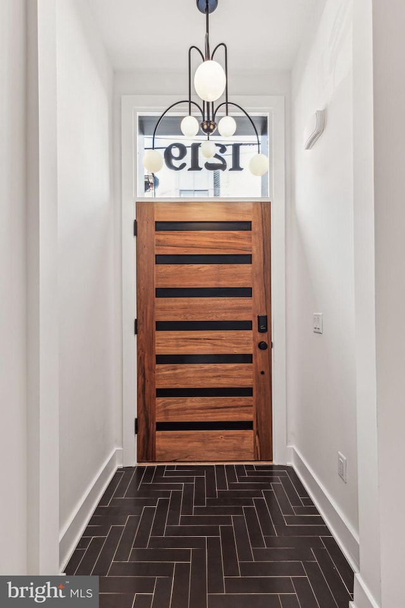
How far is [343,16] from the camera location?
205cm

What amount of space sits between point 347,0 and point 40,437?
96.3 inches

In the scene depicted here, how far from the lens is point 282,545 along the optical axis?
2014mm

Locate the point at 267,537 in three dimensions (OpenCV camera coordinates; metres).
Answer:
(0.35, 1.23, 2.09)

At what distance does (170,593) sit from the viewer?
167cm

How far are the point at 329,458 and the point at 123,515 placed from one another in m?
1.25

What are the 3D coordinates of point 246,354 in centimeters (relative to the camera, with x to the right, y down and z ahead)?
(36, 41, 319)

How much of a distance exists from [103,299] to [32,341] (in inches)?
62.5

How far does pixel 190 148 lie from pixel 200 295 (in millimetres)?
1227

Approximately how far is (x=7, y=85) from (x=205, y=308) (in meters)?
2.23

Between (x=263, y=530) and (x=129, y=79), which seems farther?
(x=129, y=79)

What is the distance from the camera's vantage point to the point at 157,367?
10.4 ft

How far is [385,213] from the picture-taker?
1.15m

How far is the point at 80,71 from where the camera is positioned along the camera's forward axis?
7.49 ft

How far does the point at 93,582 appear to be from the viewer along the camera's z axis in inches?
55.5

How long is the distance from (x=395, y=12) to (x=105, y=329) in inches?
94.8

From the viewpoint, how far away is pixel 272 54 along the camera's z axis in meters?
2.98

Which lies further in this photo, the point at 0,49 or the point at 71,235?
the point at 71,235

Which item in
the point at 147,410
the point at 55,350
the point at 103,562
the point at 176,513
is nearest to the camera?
the point at 55,350

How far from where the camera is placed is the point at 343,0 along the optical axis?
2041 mm

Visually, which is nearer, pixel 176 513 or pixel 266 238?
pixel 176 513

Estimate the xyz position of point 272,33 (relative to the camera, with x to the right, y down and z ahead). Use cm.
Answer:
(49, -188, 274)

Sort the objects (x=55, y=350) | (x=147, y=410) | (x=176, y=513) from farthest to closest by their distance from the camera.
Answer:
(x=147, y=410), (x=176, y=513), (x=55, y=350)
